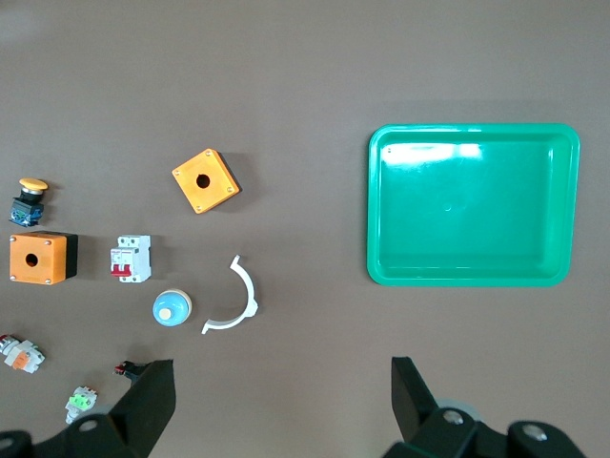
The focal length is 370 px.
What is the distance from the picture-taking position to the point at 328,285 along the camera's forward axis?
64.5 cm

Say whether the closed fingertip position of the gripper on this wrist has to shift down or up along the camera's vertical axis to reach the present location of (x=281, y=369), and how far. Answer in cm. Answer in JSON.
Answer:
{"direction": "down", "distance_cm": 19.2}

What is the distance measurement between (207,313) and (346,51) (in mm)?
507

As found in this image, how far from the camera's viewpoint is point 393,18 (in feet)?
1.93

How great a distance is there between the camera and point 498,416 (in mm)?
660

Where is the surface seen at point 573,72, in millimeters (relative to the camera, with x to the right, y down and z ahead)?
(427, -253, 587)

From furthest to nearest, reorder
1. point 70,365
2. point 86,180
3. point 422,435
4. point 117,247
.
1. point 70,365
2. point 86,180
3. point 117,247
4. point 422,435

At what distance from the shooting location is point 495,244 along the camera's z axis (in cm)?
62.2

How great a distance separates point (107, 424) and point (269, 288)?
1.798 ft

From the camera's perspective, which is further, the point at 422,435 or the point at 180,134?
the point at 180,134

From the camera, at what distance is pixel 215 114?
61.8 cm

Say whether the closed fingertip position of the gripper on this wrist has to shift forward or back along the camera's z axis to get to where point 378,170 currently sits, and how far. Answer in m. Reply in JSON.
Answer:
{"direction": "forward", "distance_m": 0.434}

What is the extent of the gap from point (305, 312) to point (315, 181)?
22.9 centimetres

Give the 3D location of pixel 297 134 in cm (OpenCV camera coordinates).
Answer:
(-1.6, -16.1, 61.6)

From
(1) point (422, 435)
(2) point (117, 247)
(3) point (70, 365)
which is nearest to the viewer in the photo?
(1) point (422, 435)

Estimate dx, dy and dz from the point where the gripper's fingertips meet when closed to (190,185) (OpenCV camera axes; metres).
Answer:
(-0.171, -0.129, 0.408)

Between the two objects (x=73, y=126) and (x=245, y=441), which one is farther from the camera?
(x=245, y=441)

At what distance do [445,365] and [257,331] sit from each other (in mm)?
340

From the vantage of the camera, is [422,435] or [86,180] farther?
[86,180]

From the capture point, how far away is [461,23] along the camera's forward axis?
0.58 m

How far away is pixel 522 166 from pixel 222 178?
1.603 ft

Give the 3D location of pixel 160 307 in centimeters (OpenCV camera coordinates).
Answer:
(-24.8, 13.1, 62.3)

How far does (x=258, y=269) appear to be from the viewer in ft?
2.12

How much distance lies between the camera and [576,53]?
1.914 feet

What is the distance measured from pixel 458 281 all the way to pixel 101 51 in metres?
0.71

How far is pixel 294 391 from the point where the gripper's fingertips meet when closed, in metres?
0.56

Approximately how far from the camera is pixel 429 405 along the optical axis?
114 mm
